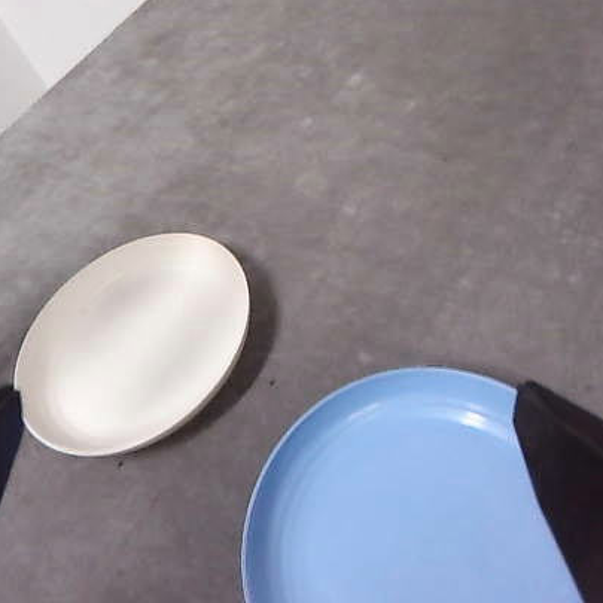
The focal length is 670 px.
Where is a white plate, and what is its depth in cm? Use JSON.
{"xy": [134, 343], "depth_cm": 54.5}
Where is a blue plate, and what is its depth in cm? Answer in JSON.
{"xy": [393, 495], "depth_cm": 39.1}
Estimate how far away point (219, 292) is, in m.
0.53
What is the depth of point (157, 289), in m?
0.58
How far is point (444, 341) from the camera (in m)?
0.45
